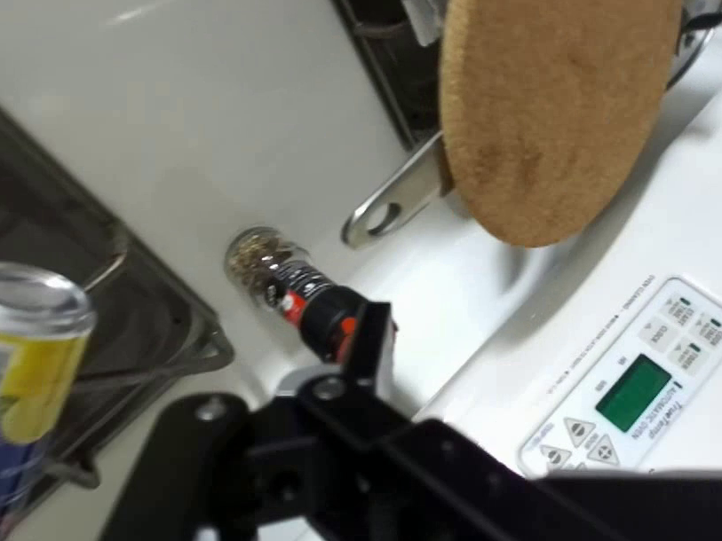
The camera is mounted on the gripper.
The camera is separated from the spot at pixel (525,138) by 27.6 centimeters.
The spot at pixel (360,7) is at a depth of 38.0 centimeters.
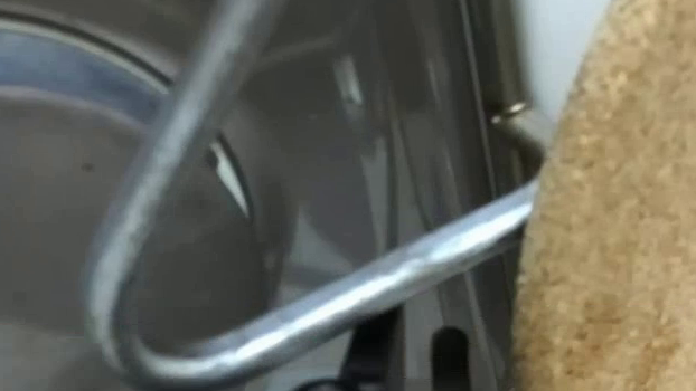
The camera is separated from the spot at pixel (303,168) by 16.9 centimeters.
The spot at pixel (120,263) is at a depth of 11.1 centimeters.
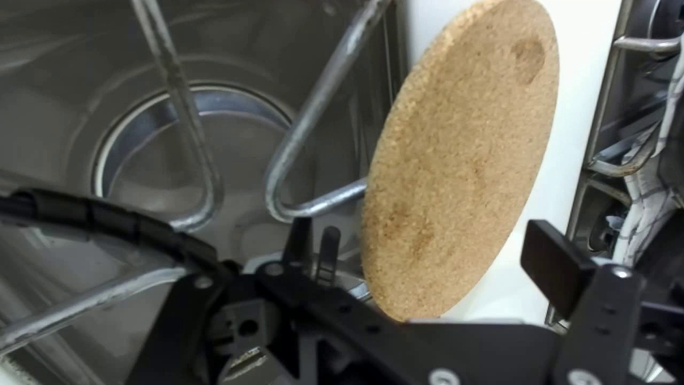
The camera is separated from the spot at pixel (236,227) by 19.5 centimeters.
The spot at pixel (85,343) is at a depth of 19.2 centimeters.
